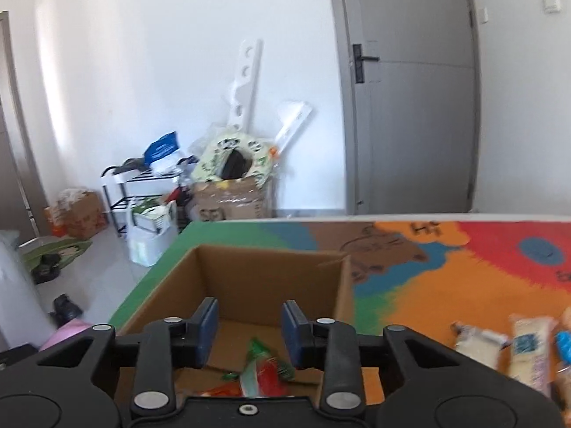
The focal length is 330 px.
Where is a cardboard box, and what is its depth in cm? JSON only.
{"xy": [239, 199], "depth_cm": 176.1}
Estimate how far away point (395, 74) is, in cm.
153.8
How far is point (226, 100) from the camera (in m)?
1.811
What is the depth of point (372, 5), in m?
1.388
